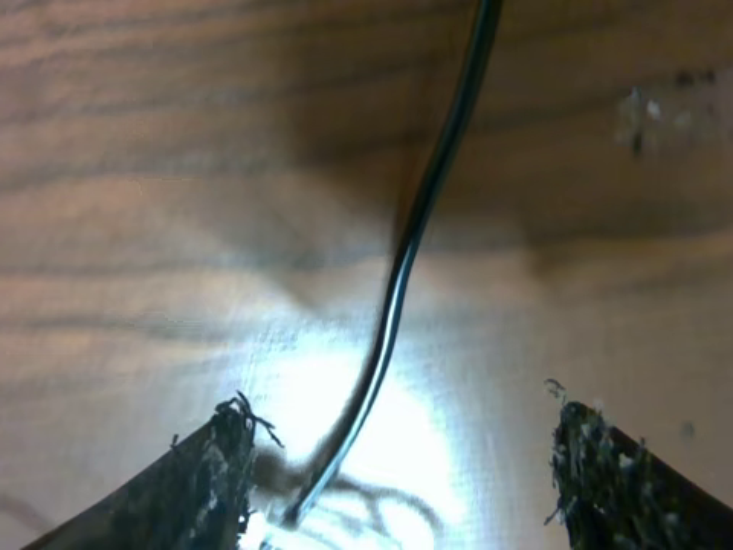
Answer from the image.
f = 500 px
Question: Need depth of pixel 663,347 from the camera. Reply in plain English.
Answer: Looks like 0.131 m.

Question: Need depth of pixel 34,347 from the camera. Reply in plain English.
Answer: Looks like 0.138 m.

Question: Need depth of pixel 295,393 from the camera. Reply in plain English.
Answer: Looks like 0.139 m.

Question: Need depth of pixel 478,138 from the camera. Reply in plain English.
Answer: Looks like 0.118 m.

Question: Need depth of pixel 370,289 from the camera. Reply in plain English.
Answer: Looks like 0.130 m.

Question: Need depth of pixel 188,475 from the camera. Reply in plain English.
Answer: Looks like 0.072 m.

